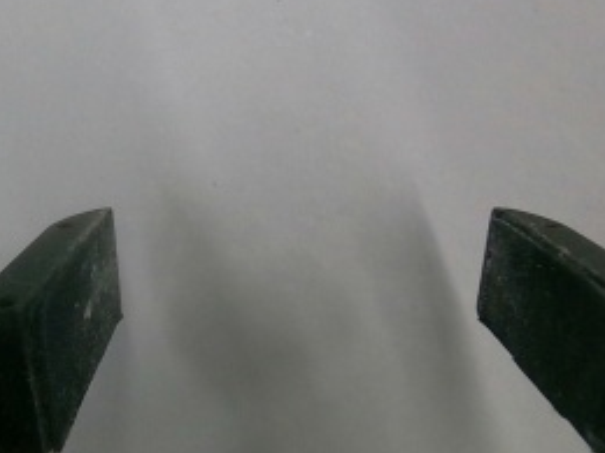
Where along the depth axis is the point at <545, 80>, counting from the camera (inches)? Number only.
5.1

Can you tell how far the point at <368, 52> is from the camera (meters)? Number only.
0.125

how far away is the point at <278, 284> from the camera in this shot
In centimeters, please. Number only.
11.9

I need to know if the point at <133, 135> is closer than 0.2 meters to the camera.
Yep.

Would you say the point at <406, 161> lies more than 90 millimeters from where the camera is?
Yep.

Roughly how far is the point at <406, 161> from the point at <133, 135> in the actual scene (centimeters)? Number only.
6.6

